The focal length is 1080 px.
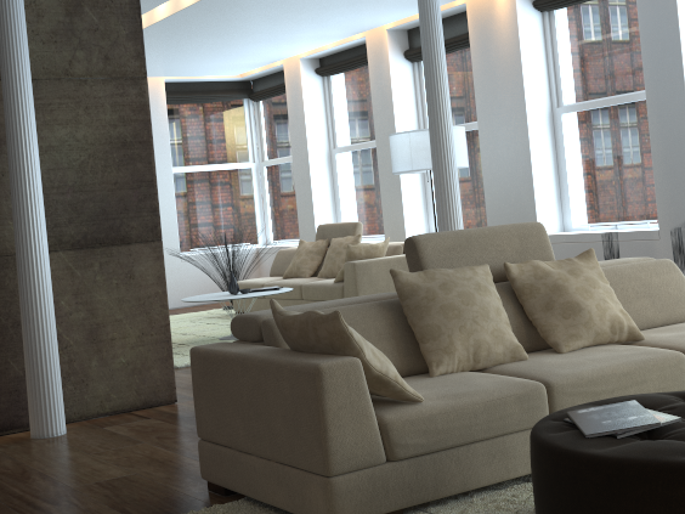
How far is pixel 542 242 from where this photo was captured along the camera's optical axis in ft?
16.7

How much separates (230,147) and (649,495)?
1236cm

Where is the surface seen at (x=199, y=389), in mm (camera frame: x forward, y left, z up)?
(4328, 573, -529)

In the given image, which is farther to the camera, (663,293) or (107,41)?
(107,41)

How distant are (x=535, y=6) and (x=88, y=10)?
16.9 feet

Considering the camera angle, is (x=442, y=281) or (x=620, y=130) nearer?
(x=442, y=281)

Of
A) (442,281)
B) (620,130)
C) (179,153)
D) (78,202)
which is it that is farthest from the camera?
(179,153)

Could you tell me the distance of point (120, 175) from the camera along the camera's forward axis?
6.42 metres

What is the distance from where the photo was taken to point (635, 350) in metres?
4.59

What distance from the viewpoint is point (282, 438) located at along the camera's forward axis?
3.80m

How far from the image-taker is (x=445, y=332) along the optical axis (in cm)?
438

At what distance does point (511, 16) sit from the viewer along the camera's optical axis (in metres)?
10.1

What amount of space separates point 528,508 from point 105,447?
2.51 metres

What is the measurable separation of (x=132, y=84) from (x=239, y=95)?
8363 mm

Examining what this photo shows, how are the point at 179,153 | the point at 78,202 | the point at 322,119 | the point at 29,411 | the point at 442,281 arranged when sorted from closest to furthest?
the point at 442,281 → the point at 29,411 → the point at 78,202 → the point at 322,119 → the point at 179,153

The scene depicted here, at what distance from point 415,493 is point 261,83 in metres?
11.4

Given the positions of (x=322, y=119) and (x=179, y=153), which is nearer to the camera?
(x=322, y=119)

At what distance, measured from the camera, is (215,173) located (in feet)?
48.1

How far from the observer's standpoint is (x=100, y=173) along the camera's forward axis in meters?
6.35

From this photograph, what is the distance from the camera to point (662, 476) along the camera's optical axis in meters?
2.87

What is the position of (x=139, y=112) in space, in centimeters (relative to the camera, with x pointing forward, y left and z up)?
(648, 124, 88)

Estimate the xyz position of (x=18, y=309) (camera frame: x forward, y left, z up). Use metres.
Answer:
(6.07, 1.84, -0.30)

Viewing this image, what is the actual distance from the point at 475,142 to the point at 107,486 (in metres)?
7.34
